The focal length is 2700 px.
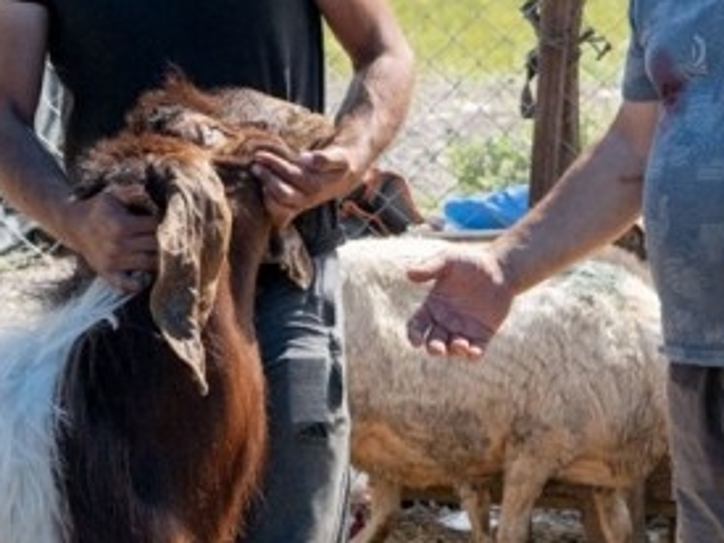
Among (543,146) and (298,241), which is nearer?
(298,241)

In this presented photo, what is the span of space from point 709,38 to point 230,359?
1.02m

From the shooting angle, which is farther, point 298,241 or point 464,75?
point 464,75

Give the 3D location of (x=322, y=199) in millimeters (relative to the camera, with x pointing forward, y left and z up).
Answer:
(4662, 68, 125)

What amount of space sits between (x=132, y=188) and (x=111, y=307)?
10.8 inches

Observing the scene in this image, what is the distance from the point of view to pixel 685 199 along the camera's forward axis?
4202 millimetres

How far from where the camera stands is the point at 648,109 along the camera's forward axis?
4.52m

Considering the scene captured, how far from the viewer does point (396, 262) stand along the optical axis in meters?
7.19

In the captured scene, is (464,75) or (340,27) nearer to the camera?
(340,27)

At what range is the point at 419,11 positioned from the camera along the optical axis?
21.9 m

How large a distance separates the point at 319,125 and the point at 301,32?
29 centimetres

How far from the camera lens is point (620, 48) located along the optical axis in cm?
1772

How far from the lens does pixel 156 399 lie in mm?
4595

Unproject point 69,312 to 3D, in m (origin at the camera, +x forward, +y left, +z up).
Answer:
(4.78, 0.52, -0.07)

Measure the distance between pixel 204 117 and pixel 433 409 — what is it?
261cm

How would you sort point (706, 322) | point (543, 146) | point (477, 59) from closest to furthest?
point (706, 322)
point (543, 146)
point (477, 59)

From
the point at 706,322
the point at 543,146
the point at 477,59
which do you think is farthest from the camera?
the point at 477,59

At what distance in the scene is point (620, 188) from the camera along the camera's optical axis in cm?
456

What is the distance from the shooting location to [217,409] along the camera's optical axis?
15.1 feet

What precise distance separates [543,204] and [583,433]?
8.53 feet

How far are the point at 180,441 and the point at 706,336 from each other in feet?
3.09

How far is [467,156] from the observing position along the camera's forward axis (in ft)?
39.2

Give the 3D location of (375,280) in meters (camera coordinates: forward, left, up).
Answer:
(7.21, -0.03, -0.02)
